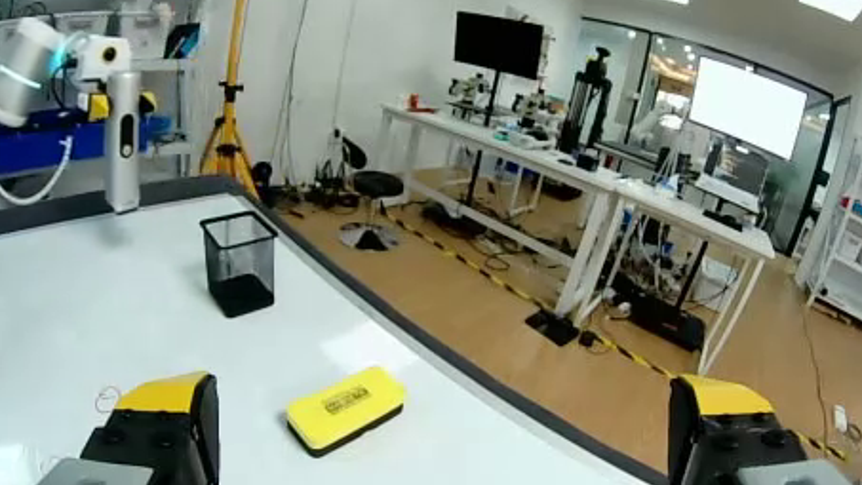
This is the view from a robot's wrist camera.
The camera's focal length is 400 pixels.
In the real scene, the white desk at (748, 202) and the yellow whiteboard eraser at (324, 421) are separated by two hundred centimetres, point to point.
